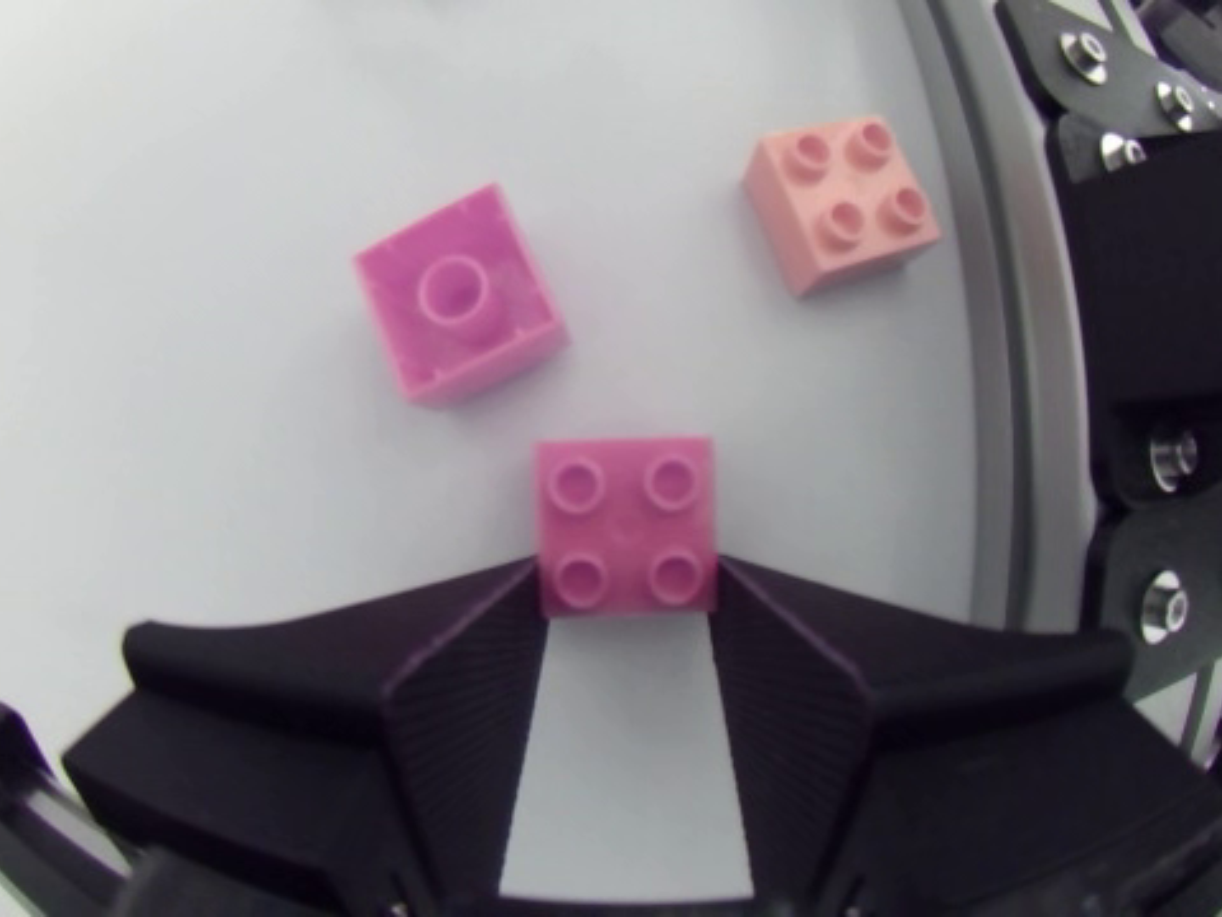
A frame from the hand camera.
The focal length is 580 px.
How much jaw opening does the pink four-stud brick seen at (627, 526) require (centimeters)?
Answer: Best guess: 3.0cm.
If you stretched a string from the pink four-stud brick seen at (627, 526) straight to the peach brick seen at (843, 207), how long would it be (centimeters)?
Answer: Close to 7.3cm.
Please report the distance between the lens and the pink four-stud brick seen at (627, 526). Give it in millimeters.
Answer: It's about 96mm away.
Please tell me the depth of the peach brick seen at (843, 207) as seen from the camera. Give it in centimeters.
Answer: Looks like 10.3cm.
